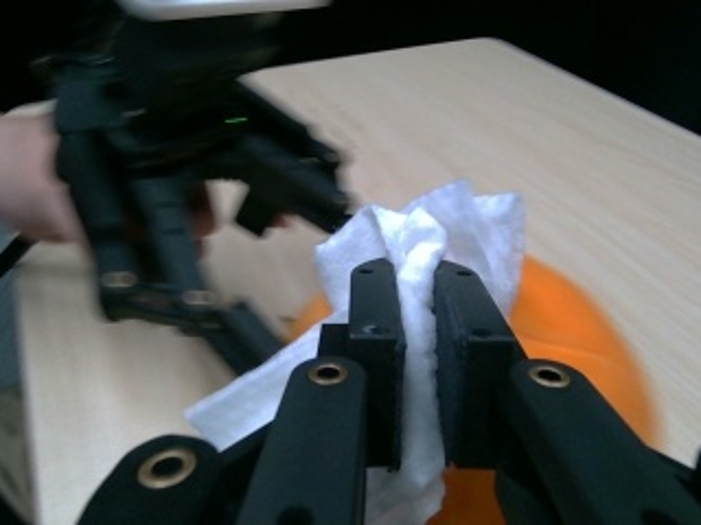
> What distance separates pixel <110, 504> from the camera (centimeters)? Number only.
4.9
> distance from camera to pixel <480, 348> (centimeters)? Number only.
7.1
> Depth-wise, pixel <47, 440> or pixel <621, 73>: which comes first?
pixel <47, 440>
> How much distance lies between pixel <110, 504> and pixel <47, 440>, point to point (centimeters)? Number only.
20.9
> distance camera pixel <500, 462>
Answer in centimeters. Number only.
7.0
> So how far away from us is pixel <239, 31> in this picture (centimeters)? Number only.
16.2
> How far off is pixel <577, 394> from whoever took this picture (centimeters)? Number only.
6.2
